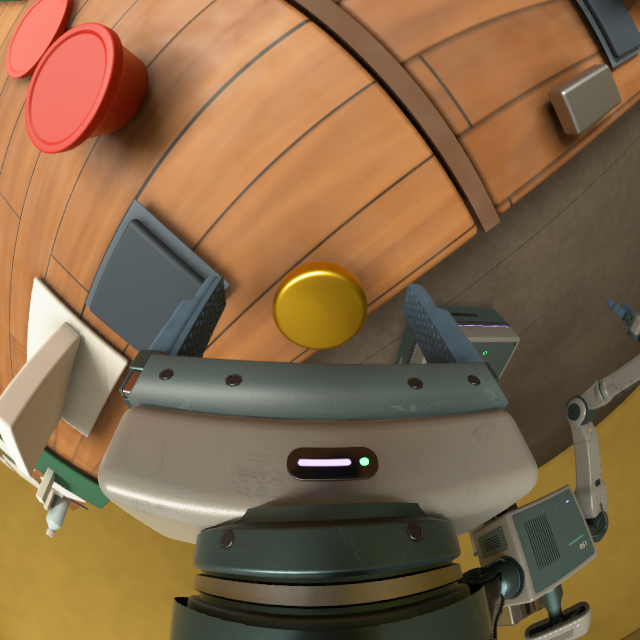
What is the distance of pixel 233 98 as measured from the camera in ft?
0.398

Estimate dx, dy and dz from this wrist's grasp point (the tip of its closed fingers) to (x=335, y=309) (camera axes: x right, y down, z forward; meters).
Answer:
(0.011, 0.010, -0.008)

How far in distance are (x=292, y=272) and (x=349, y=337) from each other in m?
0.052

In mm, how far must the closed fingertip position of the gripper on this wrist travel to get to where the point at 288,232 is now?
46

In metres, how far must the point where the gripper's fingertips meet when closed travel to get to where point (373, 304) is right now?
0.060

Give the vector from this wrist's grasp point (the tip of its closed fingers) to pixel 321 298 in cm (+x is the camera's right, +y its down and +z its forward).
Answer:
(0.3, 0.4, -1.2)

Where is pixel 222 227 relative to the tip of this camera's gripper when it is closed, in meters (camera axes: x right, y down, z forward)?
(-0.063, -0.046, 0.005)

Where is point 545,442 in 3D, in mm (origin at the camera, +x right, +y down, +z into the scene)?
(2558, 1389, 2144)

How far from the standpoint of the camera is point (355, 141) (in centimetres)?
14.1

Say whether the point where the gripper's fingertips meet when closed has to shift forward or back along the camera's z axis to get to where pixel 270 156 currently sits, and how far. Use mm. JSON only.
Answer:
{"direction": "back", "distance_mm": 19}

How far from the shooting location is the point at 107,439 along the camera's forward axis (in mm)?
330

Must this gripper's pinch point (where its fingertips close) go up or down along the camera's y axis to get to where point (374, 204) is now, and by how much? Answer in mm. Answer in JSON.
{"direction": "up", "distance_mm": 58}

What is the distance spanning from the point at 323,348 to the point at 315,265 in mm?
53

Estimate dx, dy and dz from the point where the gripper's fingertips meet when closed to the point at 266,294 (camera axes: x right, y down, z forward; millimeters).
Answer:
(-37, -3, 35)

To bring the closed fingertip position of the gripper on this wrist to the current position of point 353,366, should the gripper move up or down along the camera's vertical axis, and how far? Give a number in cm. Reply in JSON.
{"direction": "down", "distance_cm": 3.0}

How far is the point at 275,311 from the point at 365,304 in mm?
52

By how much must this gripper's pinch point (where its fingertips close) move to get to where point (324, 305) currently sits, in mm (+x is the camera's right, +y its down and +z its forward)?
(5, 8, -10)

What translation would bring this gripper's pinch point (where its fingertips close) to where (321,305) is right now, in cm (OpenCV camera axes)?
(0.3, 0.8, -1.0)

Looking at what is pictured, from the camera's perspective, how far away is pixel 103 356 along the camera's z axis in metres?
0.216

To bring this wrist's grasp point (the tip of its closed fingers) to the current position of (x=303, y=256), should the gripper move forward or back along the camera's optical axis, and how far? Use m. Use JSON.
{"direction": "forward", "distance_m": 0.019}
